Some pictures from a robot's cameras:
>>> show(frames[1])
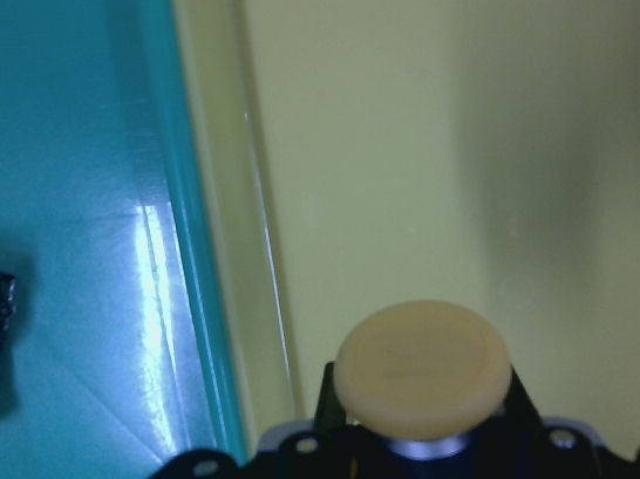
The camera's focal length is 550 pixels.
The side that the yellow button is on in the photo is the right.
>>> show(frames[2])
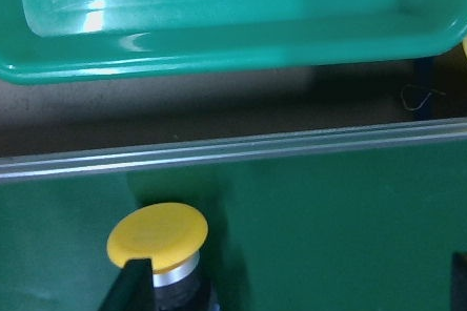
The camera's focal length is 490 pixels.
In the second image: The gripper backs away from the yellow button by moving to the right.
